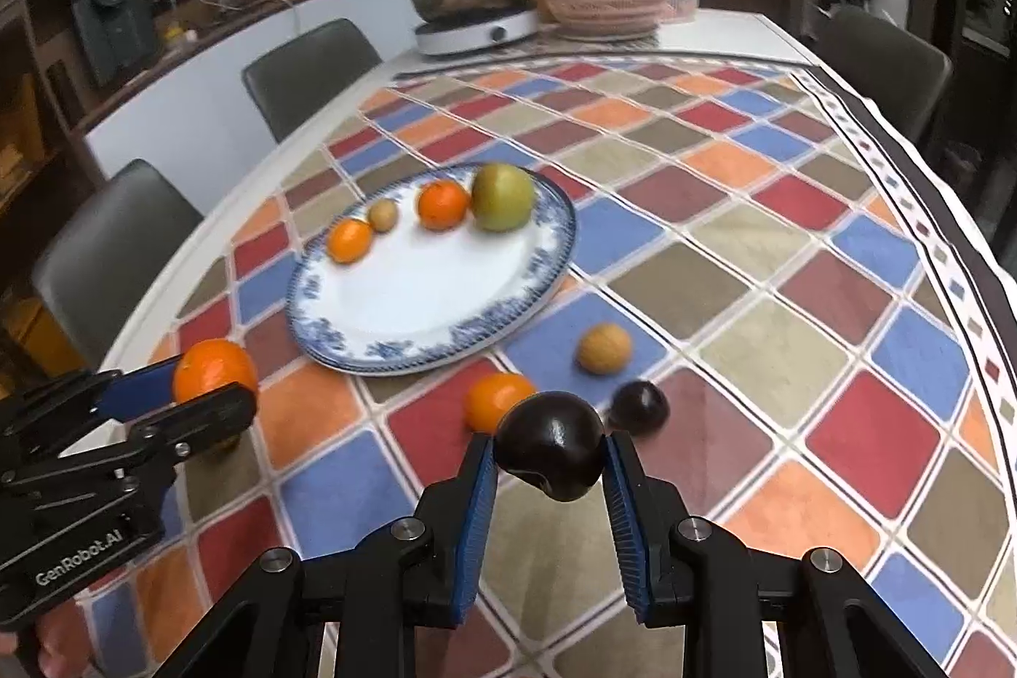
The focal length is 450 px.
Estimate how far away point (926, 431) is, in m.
0.174
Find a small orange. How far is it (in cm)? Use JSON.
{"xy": [443, 202], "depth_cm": 31.2}
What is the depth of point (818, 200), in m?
0.308
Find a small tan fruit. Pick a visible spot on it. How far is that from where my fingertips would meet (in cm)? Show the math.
Where the fingertips would meet: pixel (553, 448), depth ≈ 12.9 cm
Small tan fruit: pixel (605, 346), depth ≈ 21.8 cm
Ahead = object depth - fingertip depth = 21.8 - 12.9 = 8.9 cm
Right of the fingertips ≈ 2.6 cm
Down from the fingertips ≈ -2.6 cm
Distance = √(ahead² + right² + down²) = √(8.9² + 2.6² + (-2.6)²) = 9.6 cm
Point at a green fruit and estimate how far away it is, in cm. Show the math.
Position in the image: (500, 196)
Opposite edges: (471, 197), (534, 197)
Apparent size = 534 - 471 = 63 px
Physical size ≈ 4.3 cm
Depth = focal length × physical size / apparent size = 450 × 4.3 / 63 = 30.7 cm
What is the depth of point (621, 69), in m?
0.545
